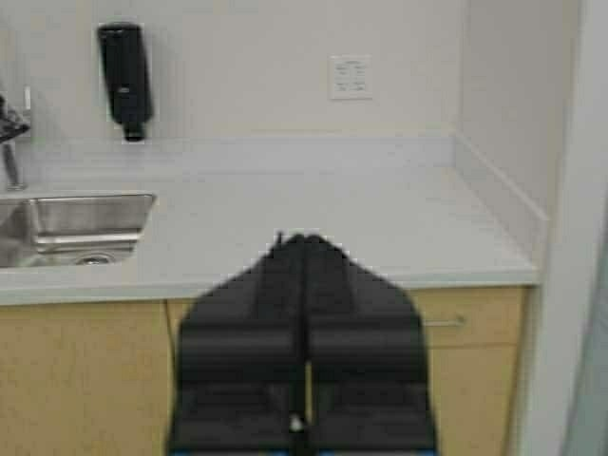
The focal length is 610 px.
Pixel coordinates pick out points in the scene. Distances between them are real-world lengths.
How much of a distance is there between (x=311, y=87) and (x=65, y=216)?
0.654 metres

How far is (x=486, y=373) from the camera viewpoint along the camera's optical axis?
3.836 feet

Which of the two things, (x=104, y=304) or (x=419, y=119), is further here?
(x=419, y=119)

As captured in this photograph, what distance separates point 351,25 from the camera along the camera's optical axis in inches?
55.30

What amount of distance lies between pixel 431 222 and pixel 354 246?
0.188 metres

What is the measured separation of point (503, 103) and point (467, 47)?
10.22 inches

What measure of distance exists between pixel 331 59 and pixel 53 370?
0.885 m

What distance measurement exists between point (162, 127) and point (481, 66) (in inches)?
29.69

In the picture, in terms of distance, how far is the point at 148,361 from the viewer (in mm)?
1115

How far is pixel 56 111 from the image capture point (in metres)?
1.447

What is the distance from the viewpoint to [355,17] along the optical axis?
1398 mm

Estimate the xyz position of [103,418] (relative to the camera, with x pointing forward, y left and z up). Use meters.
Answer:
(1.167, 0.430, -0.393)

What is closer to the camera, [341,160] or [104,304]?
[104,304]

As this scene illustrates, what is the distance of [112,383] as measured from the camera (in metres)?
1.134

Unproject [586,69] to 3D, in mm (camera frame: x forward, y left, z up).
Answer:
(907, -387, 216)

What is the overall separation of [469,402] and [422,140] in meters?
0.639

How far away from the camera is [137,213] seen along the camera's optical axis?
1437 millimetres

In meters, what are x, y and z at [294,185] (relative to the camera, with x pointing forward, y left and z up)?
(1.435, 0.079, 0.066)

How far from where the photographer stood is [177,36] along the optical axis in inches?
54.88

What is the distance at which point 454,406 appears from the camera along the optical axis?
3.921 ft
